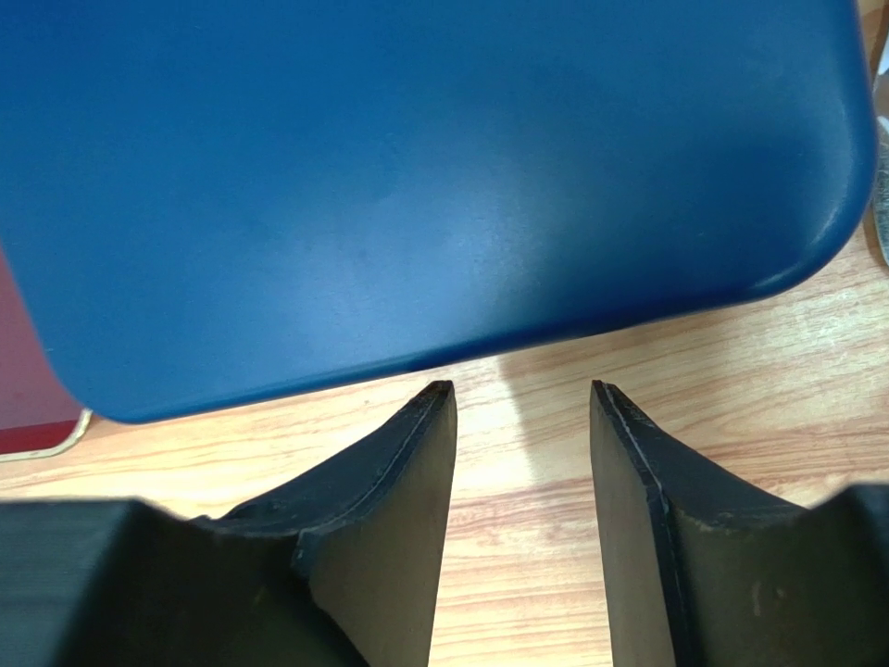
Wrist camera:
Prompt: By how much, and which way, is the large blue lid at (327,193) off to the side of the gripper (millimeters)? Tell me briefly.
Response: 37 mm to the left.

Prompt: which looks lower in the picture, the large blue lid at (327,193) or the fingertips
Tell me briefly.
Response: The fingertips are lower in the picture.

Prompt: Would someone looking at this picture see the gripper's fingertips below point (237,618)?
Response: No.

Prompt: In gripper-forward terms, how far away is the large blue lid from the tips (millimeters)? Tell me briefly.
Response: 12 mm in the pointing direction.

